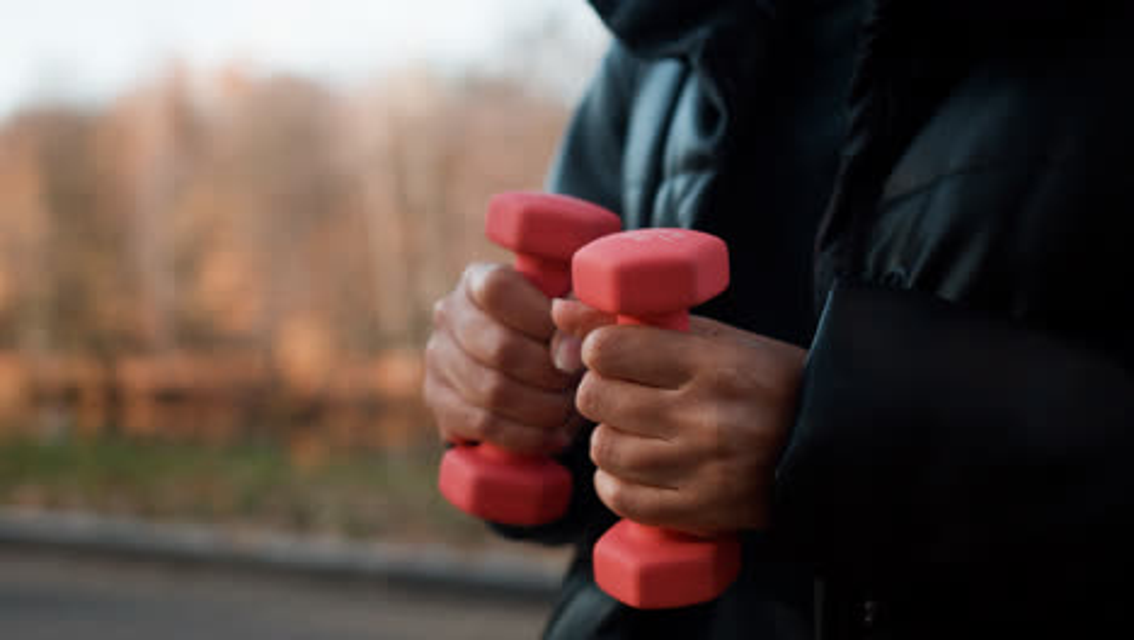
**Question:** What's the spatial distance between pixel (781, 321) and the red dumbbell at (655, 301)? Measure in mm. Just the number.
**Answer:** 143

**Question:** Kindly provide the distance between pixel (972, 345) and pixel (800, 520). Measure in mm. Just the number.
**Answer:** 102

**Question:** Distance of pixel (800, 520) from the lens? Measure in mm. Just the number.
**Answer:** 568

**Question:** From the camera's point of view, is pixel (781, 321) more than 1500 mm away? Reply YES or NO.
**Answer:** NO

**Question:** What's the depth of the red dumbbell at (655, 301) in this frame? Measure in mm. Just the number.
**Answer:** 567

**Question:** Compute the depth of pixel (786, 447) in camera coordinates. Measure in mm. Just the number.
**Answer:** 574

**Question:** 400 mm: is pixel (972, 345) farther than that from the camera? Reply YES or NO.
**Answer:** YES

